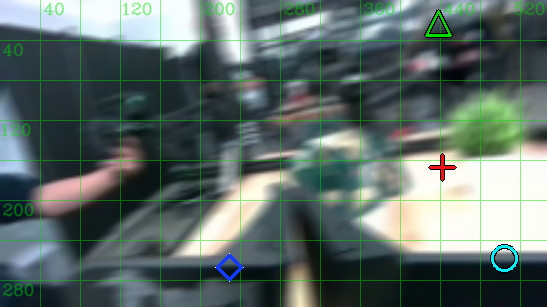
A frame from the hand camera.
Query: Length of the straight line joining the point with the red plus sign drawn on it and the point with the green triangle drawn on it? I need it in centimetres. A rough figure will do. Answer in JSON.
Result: {"answer_cm": 356}
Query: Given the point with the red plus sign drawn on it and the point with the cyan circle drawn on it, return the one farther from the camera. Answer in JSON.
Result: {"answer": "point with the red plus sign drawn on it"}
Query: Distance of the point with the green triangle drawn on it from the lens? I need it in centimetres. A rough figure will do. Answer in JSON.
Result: {"answer_cm": 333}
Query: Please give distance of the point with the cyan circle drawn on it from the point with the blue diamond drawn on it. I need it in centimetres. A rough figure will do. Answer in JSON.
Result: {"answer_cm": 4}
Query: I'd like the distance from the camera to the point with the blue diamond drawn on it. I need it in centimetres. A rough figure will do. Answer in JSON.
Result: {"answer_cm": 3}
